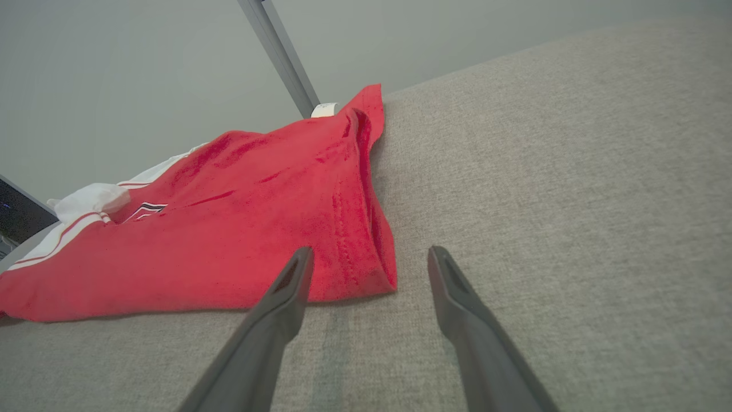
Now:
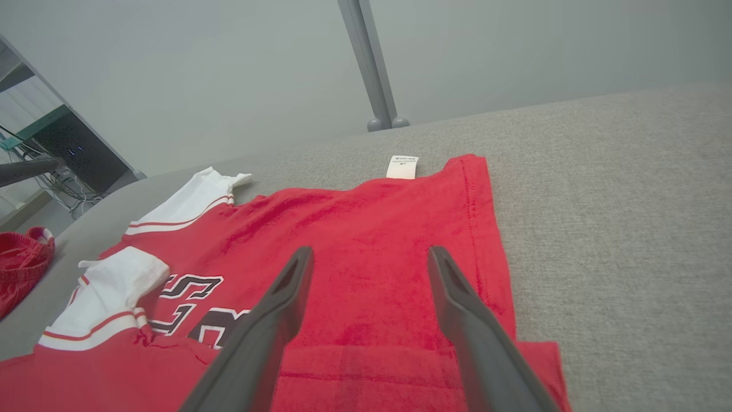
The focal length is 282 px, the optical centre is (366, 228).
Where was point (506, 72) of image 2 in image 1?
[423, 58]
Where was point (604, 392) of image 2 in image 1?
hidden
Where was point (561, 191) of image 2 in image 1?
[459, 142]
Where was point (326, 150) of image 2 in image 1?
hidden
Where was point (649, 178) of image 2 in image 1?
[548, 112]
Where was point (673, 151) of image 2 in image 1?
[571, 84]
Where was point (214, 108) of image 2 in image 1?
[134, 137]
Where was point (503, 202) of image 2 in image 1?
[400, 164]
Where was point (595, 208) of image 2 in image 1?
[494, 150]
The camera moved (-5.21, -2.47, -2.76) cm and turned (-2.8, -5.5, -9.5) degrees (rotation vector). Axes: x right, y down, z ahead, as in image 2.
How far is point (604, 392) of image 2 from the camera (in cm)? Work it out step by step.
In image 1: hidden, so can't triangulate
Estimated depth: about 11.5 cm
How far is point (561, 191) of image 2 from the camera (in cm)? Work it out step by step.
In image 1: (459, 142)
Lens distortion: small
With the camera's turn undone = (459, 142) rotated by (2.8, 5.5, 9.5) degrees = (507, 143)
Shift in x = 507 - 561 = -54 px
Pixels from centre = 507 - 366 = 141 px
Depth = (focal length * move right - pixels from centre * move ahead) / shift = (282 * (-5.21) - 141 * (-2.76)) / (-54) = (-1469.22 - (-389.16)) / (-54) = -1080.06 / (-54) = 20.0 cm
